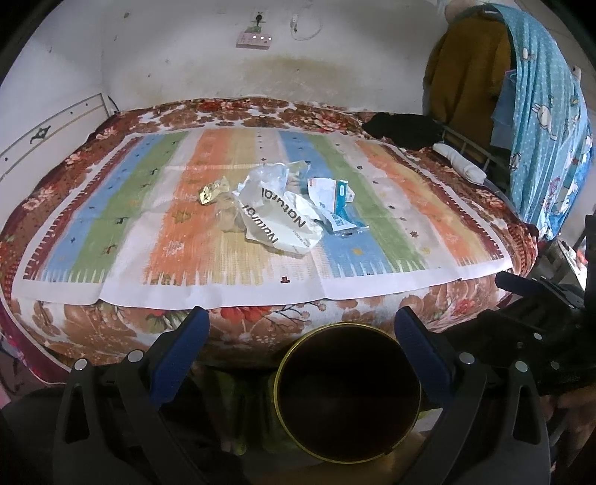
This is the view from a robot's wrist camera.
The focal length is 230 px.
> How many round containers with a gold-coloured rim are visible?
There is one round container with a gold-coloured rim.
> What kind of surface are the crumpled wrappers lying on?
They are lying on a striped, multicoloured cloth spread over a floral-covered bed.
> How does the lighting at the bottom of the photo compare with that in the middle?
Darker at the bottom
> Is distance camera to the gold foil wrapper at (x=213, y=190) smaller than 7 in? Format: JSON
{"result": false}
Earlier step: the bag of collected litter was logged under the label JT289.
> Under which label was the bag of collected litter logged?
JT289
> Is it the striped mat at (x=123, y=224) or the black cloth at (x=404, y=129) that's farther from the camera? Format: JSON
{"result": "black cloth"}
